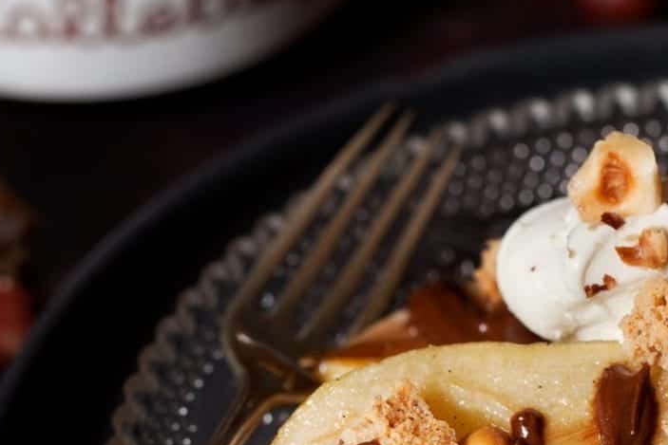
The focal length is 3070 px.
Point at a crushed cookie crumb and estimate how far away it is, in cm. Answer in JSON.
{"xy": [399, 434], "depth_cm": 49.8}
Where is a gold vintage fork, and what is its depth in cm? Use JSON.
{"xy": [265, 382], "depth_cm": 55.8}
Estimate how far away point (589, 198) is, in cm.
51.1
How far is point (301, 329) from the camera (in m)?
0.577
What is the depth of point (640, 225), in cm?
51.1
